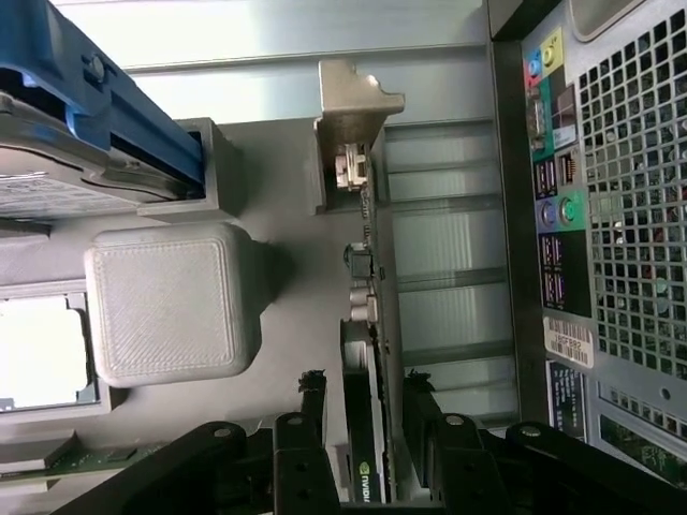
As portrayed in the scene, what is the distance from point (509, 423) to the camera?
22.5 cm

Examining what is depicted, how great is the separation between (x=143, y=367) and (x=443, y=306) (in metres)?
0.17

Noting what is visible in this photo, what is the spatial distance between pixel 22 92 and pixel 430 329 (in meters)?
0.19

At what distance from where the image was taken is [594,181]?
0.16 meters

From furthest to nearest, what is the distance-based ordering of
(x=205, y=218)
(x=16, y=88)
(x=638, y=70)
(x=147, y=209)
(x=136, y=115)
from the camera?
(x=205, y=218)
(x=147, y=209)
(x=638, y=70)
(x=136, y=115)
(x=16, y=88)

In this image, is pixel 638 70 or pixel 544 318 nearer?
pixel 638 70

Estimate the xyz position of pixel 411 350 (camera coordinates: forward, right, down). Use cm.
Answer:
(22.4, 3.7, 4.6)

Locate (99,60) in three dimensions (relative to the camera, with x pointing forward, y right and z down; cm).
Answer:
(9.0, -5.3, -4.4)

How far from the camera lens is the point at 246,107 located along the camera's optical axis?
0.21 metres

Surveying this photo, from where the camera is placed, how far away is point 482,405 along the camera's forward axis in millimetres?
225

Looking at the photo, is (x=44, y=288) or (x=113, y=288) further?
(x=44, y=288)

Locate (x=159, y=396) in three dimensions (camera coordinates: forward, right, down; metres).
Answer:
(0.211, -0.092, 0.067)

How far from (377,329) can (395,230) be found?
0.09 metres

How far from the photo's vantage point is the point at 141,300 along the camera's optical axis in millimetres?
73

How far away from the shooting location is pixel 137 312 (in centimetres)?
7.3

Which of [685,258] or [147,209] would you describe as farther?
[147,209]

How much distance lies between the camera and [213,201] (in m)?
0.17

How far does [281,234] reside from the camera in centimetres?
21.3

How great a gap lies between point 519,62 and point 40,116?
204mm

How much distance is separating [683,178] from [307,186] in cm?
14.9

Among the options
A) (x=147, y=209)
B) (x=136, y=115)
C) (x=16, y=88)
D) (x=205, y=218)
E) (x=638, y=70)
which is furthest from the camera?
(x=205, y=218)

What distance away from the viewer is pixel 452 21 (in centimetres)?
21.7

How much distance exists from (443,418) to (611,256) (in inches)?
3.97
